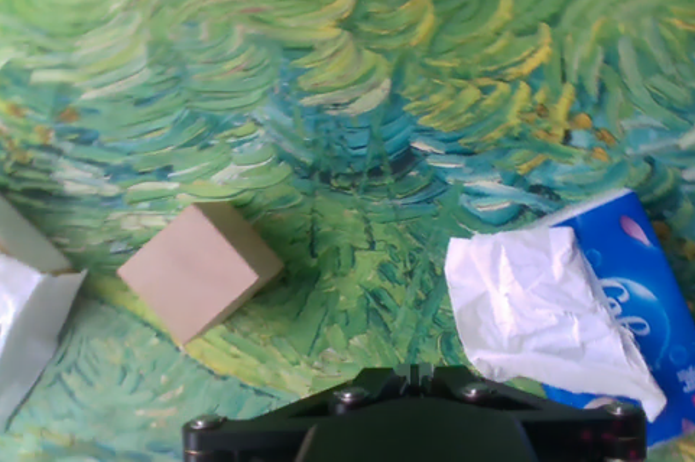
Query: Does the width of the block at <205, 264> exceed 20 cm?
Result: no
